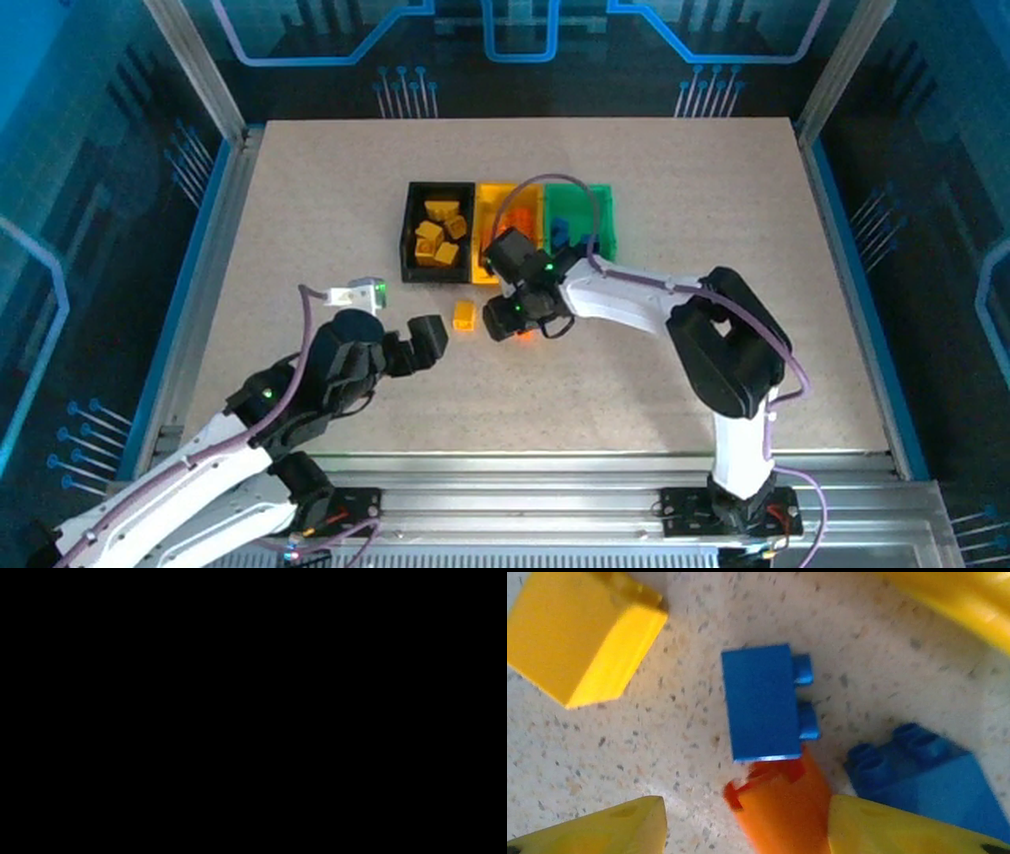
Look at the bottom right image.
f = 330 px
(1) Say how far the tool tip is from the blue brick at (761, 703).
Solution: approx. 3.1 centimeters
